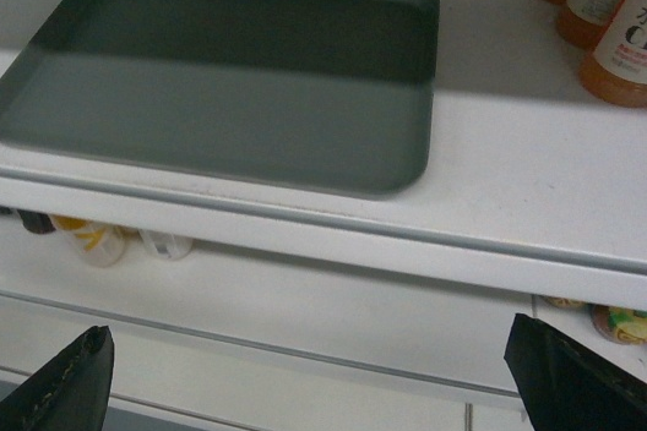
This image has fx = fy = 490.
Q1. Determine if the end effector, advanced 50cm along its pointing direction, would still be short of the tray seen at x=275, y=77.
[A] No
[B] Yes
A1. [A] No

